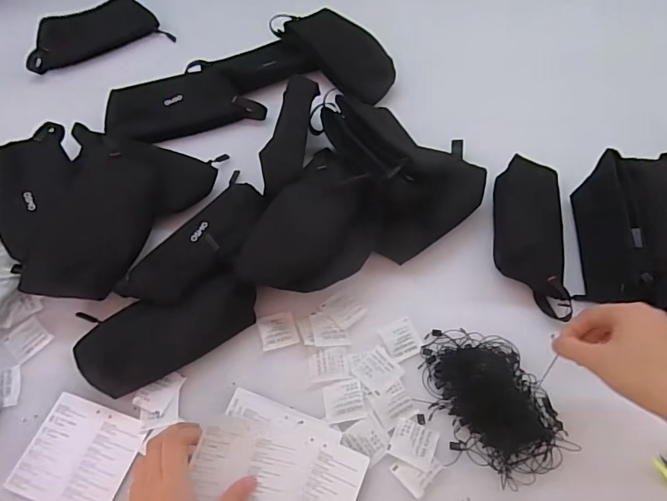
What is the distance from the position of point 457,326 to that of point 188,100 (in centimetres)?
48.8

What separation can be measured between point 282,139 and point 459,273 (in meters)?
0.28

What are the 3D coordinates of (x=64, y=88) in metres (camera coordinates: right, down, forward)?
(-0.425, -0.255, 0.702)

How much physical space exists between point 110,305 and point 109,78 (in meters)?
0.43

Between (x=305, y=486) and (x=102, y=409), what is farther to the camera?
(x=102, y=409)

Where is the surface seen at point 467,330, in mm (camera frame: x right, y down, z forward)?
(148, 88, 492)

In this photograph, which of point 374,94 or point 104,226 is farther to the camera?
point 374,94

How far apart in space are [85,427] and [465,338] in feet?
1.30

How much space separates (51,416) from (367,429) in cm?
31.1

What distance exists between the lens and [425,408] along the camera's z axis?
446 mm

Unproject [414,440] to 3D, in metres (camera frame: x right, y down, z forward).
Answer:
(0.077, 0.182, 0.425)

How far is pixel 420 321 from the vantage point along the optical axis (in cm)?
49.8

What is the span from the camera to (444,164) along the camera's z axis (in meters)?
0.53

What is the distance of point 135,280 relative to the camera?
49.4 centimetres

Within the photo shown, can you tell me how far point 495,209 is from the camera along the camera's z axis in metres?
0.56

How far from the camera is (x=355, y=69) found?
27.12 inches

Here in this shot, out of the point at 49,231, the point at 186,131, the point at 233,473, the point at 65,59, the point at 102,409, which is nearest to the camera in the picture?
the point at 233,473

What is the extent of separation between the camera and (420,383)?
0.46 meters

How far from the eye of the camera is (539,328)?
488 mm

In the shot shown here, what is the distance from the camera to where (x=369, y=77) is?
0.68 m

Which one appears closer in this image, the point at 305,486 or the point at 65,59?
the point at 305,486

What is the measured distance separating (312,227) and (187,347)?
0.603 ft

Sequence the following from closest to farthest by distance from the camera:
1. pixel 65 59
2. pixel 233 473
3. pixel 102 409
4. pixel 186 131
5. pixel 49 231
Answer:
pixel 233 473
pixel 102 409
pixel 49 231
pixel 186 131
pixel 65 59
